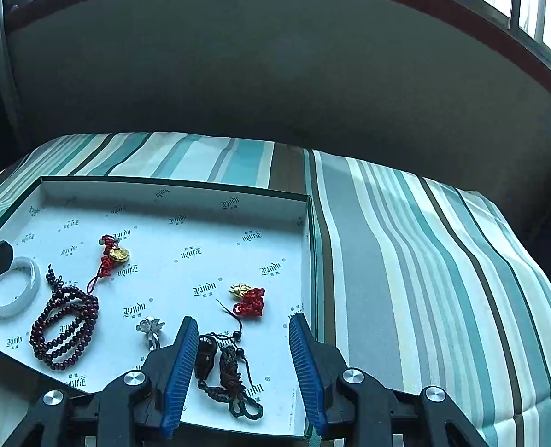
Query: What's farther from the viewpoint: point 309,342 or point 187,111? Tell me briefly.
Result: Of the pair point 309,342 and point 187,111, the one farther out is point 187,111.
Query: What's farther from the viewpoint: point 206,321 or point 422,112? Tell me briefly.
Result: Of the pair point 206,321 and point 422,112, the one farther out is point 422,112.
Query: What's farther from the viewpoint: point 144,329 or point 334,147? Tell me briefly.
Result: Of the pair point 144,329 and point 334,147, the one farther out is point 334,147.
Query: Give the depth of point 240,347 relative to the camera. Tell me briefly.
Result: Point 240,347 appears at a camera distance of 176 mm.
